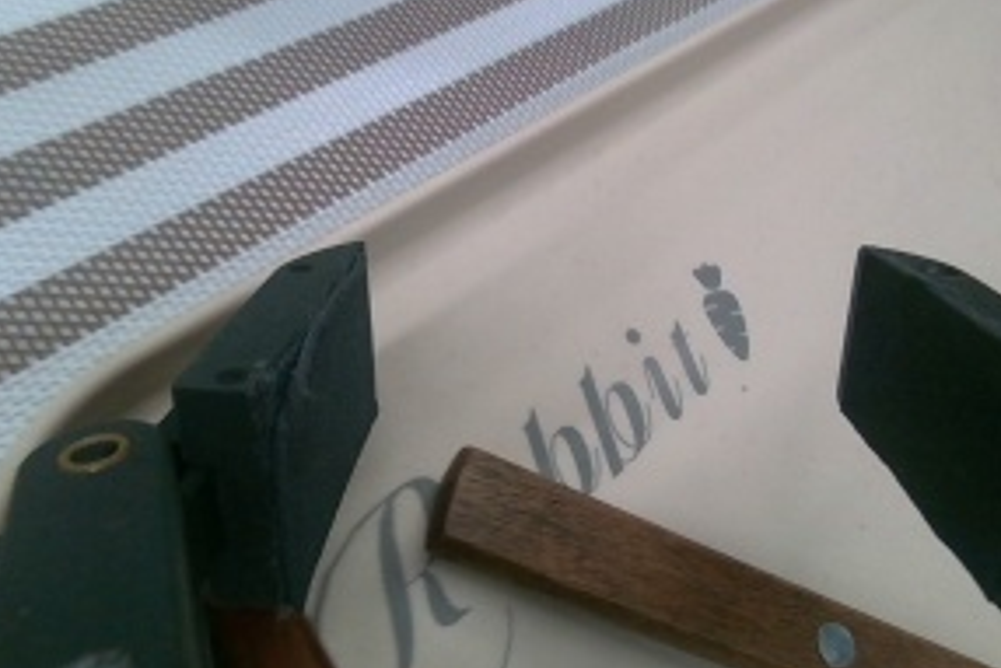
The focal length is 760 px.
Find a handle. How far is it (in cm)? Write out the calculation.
Position in the image: (519, 522)
Edge pixels: (722, 664), (757, 572)
Size in pixels = sqrt((757 - 722)^2 + (664 - 572)^2) = 98 px
Physical size ≈ 1.5 cm
Depth = focal length * physical size / size in pixels = 760 * 1.5 / 98 = 11.6 cm
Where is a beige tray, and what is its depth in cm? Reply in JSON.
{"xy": [988, 103], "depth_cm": 20.8}
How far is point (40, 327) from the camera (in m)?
0.11
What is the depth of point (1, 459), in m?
0.10
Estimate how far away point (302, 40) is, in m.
0.15
